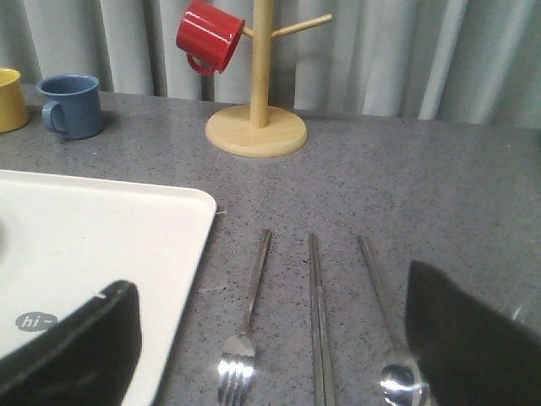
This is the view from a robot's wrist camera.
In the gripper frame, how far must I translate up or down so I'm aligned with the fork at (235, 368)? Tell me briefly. 154 mm down in the tool frame.
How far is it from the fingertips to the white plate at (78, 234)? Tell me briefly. About 350 mm from the white plate.
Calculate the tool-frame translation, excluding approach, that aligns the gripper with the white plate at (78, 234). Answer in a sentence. You'd move 191 mm left and 111 mm down.
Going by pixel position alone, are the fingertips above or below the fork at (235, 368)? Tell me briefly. The fingertips appear above the fork at (235, 368) in the picture.
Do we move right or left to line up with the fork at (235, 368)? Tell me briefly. Going by the photo, left.
